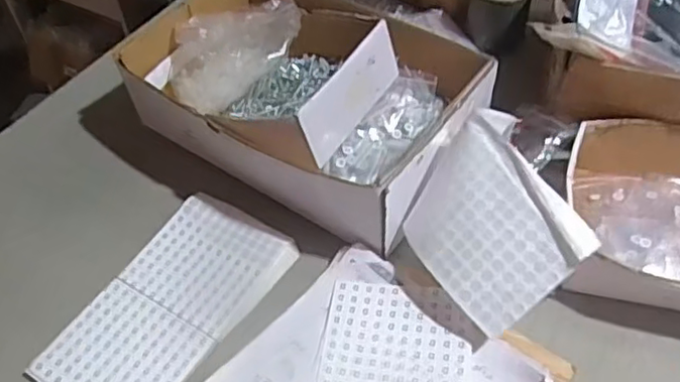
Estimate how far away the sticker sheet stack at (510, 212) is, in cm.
55.6
